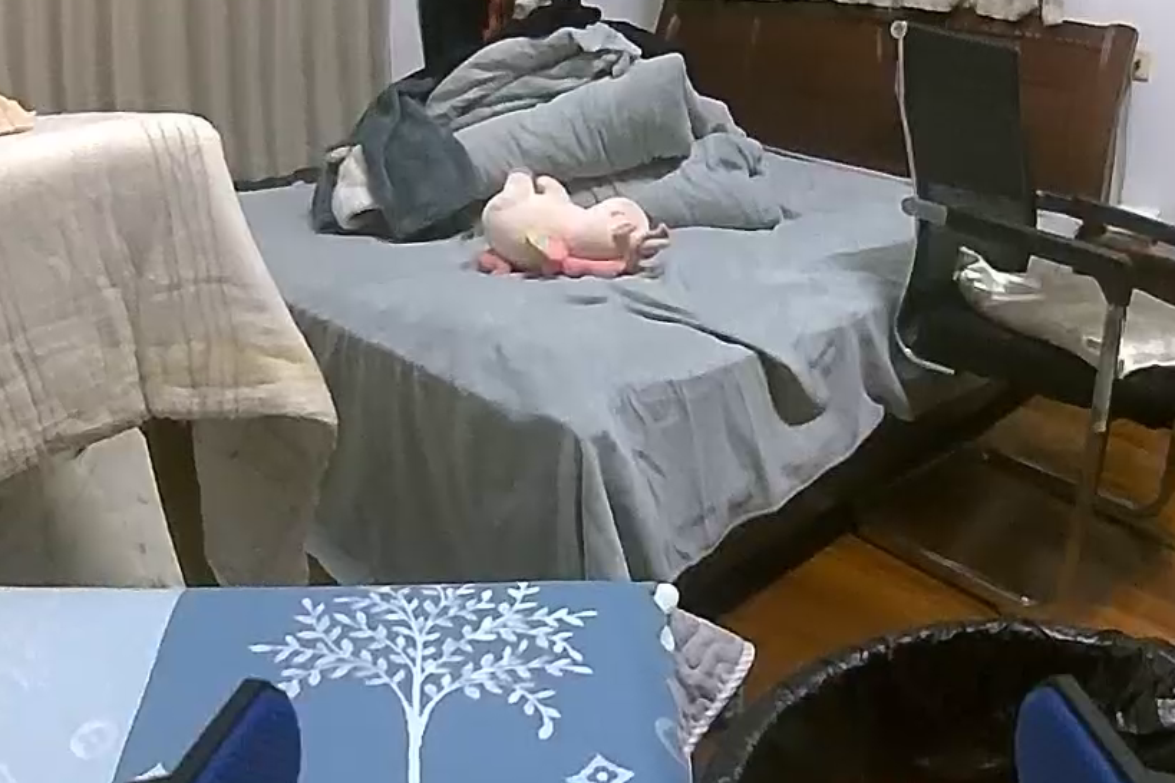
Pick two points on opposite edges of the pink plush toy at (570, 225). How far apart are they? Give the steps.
True span: about 30.3 cm
Edge pixels: (482, 220), (666, 232)
Apparent span = sqrt((666 - 482)^2 + (232 - 220)^2) = 184 px
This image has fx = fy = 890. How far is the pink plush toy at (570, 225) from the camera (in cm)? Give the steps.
Depth = focal length * true span / apparent span = 890 * 30.3 / 184 = 146.6 cm
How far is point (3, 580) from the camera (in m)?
1.276
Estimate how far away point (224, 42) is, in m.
2.297
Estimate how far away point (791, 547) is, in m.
1.464
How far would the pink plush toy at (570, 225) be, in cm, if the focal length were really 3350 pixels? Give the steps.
Depth = focal length * true span / apparent span = 3350 * 30.3 / 184 = 551.7 cm
